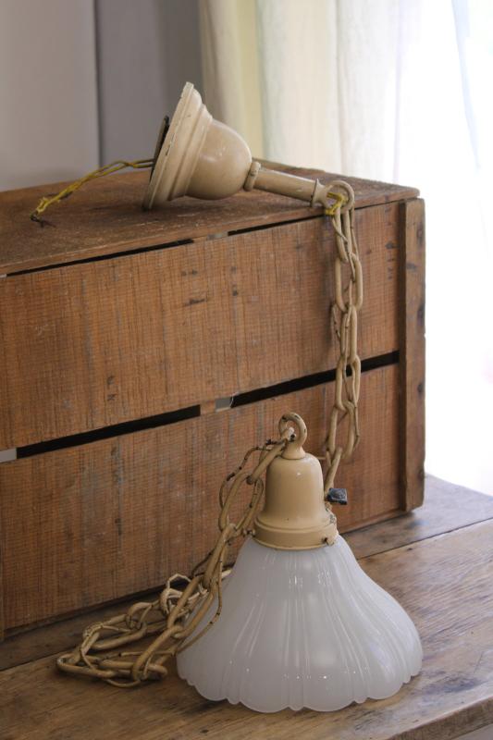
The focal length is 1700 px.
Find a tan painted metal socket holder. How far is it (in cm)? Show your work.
Position in the image: (214, 162)
Endpoints: (158, 143), (330, 199)
Size in pixels = √((330 - 158)² + (199 - 143)²) = 181 px
Actual size ≈ 14.8 cm
Distance from the camera = focal length × actual size / size in pixels = 1700 × 14.8 / 181 = 139.0 cm
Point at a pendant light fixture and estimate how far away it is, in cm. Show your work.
Position in the image: (296, 536)
Endpoints: (190, 88), (277, 708)
Size in pixels = √((277 - 190)² + (708 - 88)²) = 626 px
Actual size ≈ 45.4 cm
Distance from the camera = focal length × actual size / size in pixels = 1700 × 45.4 / 626 = 123.3 cm
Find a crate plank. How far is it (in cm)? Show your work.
Position in the image: (412, 351)
Endpoints: (412, 202), (412, 507)
Size in pixels = 507 - 202 = 305 px
Actual size ≈ 27.0 cm
Distance from the camera = focal length × actual size / size in pixels = 1700 × 27.0 / 305 = 150.5 cm
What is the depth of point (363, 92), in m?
1.858
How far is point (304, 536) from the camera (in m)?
1.212
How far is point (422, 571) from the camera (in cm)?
143.9
